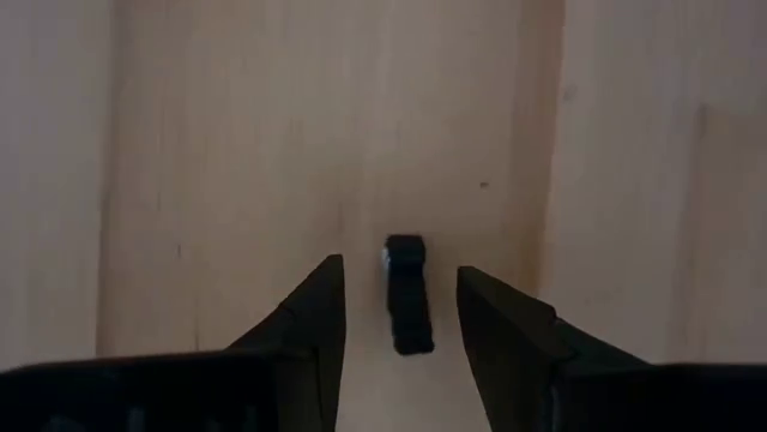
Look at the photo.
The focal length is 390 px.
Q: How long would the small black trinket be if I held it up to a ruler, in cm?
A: 3.6
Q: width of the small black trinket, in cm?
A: 1.3
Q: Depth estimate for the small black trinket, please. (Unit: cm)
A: 11.5
